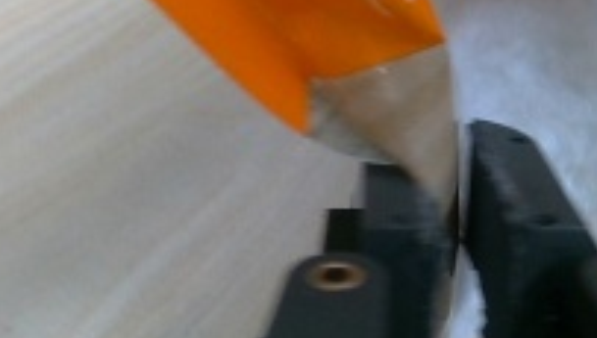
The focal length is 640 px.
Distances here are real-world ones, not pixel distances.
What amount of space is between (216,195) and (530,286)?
0.107 meters

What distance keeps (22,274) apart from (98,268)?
16 mm

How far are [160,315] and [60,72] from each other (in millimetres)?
78

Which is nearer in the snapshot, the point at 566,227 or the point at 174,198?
the point at 566,227

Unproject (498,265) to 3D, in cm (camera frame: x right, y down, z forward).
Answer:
(2.5, 1.2, 7.9)

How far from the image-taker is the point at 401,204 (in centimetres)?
8.3

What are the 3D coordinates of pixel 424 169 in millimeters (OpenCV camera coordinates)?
(18, 0, 89)

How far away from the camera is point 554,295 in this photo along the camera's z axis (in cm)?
7.4

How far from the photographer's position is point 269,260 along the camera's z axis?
0.527ft

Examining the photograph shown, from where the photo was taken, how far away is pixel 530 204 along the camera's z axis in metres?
0.078

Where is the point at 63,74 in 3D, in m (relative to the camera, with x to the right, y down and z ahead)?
(-0.064, -0.026, 0.187)

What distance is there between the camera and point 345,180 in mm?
174

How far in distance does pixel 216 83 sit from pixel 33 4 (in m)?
0.061

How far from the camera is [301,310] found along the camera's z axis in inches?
2.58

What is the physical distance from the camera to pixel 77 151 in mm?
174

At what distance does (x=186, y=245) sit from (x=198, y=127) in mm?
35

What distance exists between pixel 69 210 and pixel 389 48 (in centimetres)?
11.2

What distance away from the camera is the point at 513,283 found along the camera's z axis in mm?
75

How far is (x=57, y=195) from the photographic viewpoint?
0.167 meters
